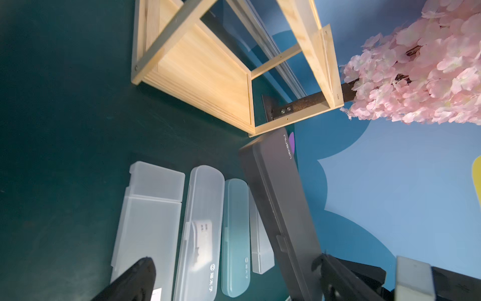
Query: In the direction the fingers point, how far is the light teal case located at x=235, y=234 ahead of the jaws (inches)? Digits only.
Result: 7.0
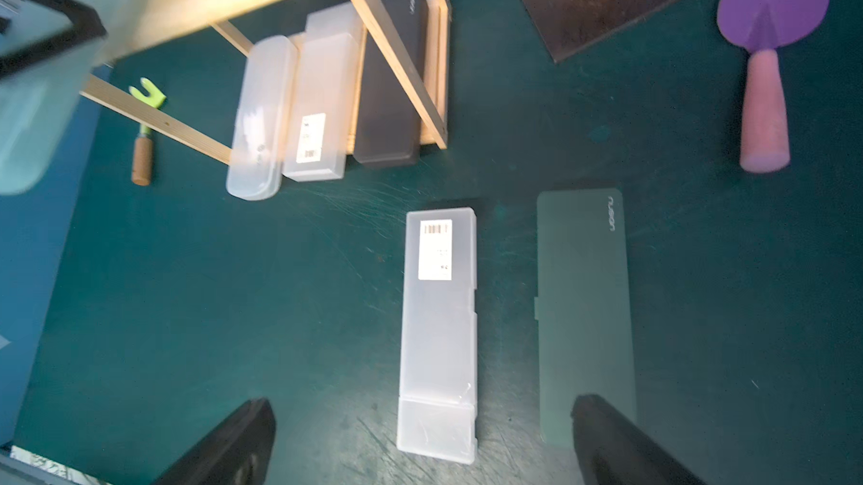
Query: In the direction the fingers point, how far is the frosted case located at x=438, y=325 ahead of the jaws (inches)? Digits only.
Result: 7.1
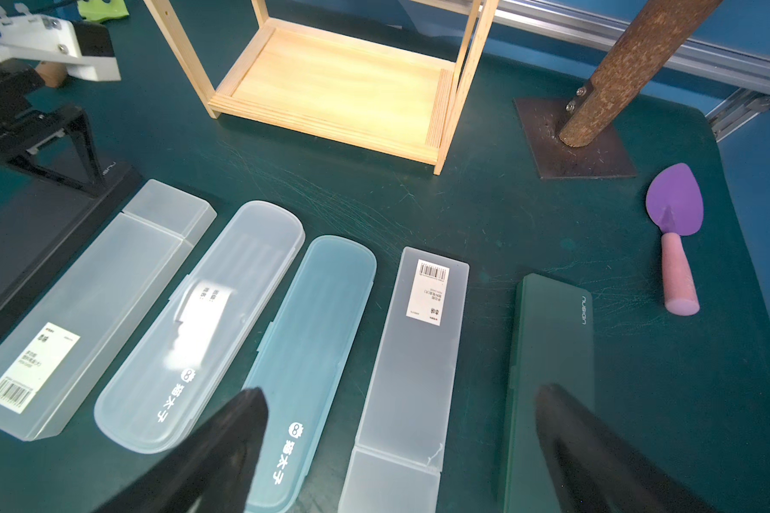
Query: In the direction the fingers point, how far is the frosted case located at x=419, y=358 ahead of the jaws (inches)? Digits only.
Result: 5.2
